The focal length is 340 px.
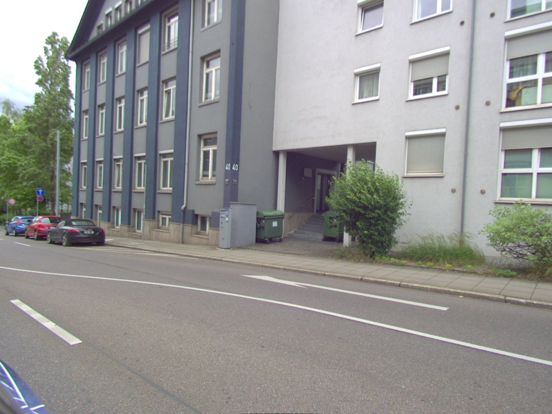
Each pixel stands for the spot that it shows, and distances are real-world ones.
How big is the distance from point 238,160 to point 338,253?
639 cm

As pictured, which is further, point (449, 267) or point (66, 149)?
point (66, 149)

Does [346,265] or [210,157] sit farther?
[210,157]

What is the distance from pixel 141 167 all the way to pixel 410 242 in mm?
17407

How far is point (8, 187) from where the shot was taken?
133 feet

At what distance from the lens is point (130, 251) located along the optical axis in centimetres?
1548

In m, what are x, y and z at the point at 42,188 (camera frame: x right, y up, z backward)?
(-24.23, 1.91, -36.21)

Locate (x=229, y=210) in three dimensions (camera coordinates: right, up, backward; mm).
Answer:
(-1937, -130, -14367)

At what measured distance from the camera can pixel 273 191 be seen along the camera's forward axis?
17206 mm

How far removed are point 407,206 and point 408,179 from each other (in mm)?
929

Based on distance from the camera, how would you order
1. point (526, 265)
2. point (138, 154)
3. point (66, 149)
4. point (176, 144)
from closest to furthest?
point (526, 265) → point (176, 144) → point (138, 154) → point (66, 149)

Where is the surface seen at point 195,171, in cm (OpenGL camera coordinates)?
(-399, 169, -1707)

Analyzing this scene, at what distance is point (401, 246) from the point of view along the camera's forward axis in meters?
12.5

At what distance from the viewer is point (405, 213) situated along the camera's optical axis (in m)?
12.5

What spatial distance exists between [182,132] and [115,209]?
9364mm

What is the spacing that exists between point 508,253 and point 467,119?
14.1 ft

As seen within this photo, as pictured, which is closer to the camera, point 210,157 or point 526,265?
point 526,265

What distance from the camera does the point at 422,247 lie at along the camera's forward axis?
10727 millimetres

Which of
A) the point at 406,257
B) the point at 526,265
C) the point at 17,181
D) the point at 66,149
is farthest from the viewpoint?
the point at 17,181

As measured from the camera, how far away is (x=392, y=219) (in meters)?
10.5

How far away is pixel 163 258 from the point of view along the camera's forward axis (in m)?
12.9

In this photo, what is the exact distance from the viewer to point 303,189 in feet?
62.5

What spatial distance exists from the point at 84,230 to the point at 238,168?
8.49 meters
